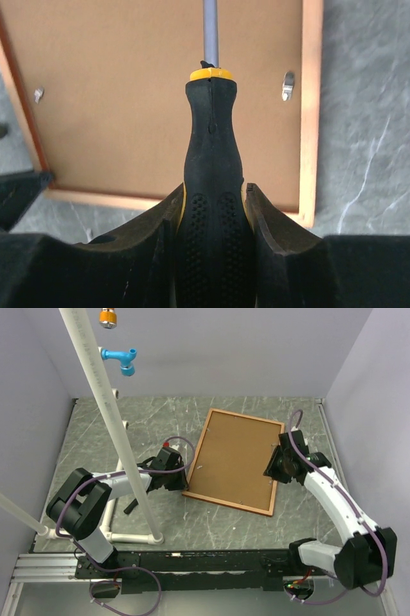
<question>What's the depth to pixel 303,95 in mm?</question>
<answer>222</answer>
<question>What's the spatial distance between pixel 340,187 and the backing at 114,96 in mm?</question>
<answer>240</answer>
<question>Judge whether the backing at 114,96 lies more than 130mm away from the camera. Write 1 for yes and 0 for no.</question>
<answer>1</answer>
<question>What's the distance to pixel 340,187 from the camera position in mm?</question>
<answer>248</answer>
<question>At what distance from the camera does pixel 259,158 appear in mm?</question>
<answer>260</answer>
<question>Which one is closer up, pixel 108,171 or pixel 359,24?</question>
<answer>pixel 359,24</answer>
